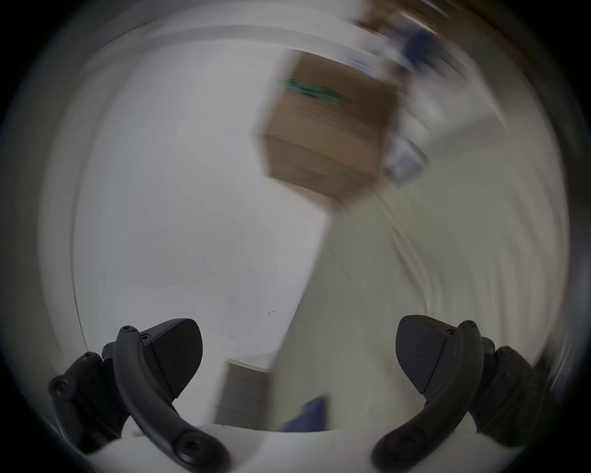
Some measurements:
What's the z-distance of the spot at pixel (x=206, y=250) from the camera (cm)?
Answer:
113.3 cm
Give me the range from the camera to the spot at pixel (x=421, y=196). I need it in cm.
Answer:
41.6 cm
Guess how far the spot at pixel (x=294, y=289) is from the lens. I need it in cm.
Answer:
121.1 cm
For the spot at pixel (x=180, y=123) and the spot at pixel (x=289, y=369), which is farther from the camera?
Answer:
The spot at pixel (x=180, y=123)
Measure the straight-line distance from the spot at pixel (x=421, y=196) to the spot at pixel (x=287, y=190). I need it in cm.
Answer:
87.6 cm
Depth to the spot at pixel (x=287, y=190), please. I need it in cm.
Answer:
116.0 cm
